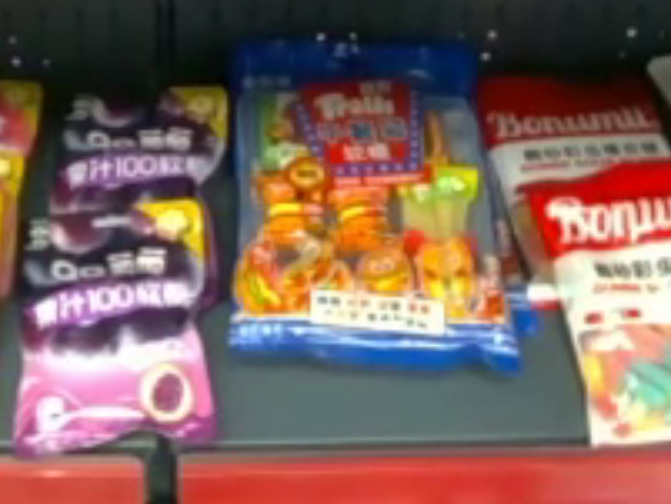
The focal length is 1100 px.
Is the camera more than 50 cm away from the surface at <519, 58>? Yes
